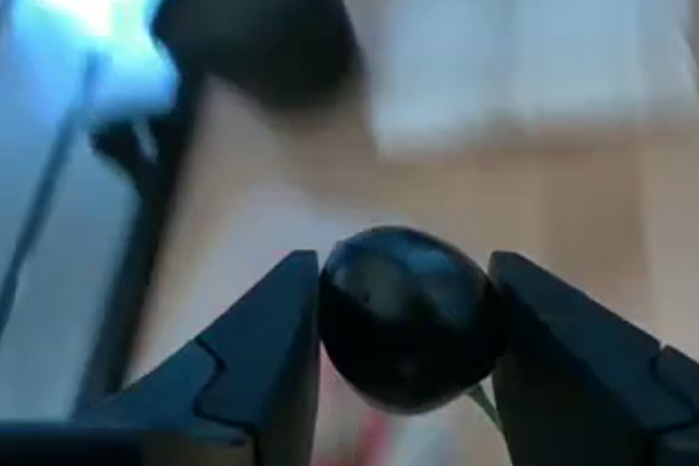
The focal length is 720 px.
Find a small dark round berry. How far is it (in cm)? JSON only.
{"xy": [404, 322], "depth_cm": 9.2}
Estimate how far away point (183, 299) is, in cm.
43.7
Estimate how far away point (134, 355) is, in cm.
43.3
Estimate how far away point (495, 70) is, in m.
0.366
